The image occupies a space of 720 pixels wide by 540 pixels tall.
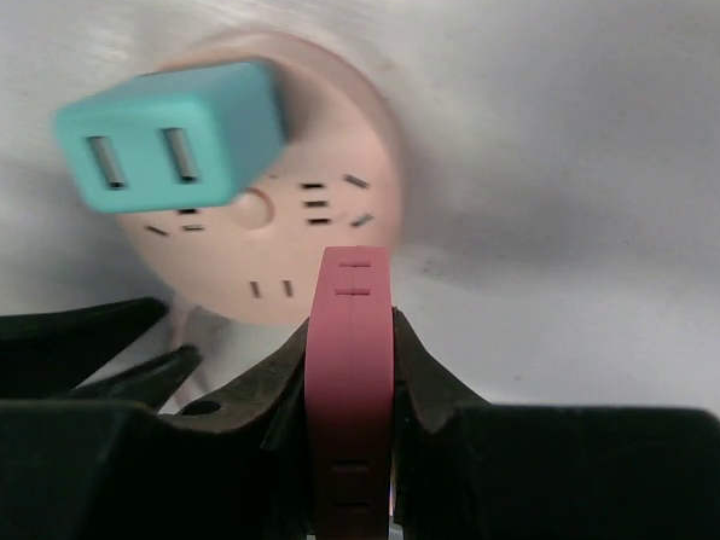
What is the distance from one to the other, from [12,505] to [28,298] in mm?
248

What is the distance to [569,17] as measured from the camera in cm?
14.0

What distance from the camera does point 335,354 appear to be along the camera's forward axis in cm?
9.0

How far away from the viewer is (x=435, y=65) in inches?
6.01

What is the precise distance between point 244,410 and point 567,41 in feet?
0.464

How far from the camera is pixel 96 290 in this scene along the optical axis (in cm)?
22.6

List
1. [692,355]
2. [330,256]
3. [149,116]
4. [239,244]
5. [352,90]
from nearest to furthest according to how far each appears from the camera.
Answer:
[149,116] < [330,256] < [352,90] < [239,244] < [692,355]

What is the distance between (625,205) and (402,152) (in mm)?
84

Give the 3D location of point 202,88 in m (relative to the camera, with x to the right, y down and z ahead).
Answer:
(-0.033, -0.039, 0.101)

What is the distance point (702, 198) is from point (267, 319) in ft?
0.543

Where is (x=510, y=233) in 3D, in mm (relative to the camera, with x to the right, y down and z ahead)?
(58, -14, 182)

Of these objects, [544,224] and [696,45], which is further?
[544,224]

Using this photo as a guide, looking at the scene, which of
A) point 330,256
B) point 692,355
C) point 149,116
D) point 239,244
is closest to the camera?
point 149,116

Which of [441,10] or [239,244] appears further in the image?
[239,244]

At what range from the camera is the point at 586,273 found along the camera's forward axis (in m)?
0.186

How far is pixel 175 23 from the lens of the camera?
0.514 feet

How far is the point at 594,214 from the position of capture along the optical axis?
0.172m

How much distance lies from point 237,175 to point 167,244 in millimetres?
76

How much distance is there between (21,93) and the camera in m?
0.178

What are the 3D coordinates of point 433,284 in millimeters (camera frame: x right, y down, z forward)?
(31, 6, 199)

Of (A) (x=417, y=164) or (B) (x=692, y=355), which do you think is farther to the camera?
(B) (x=692, y=355)

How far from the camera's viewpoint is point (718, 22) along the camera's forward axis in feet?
0.443
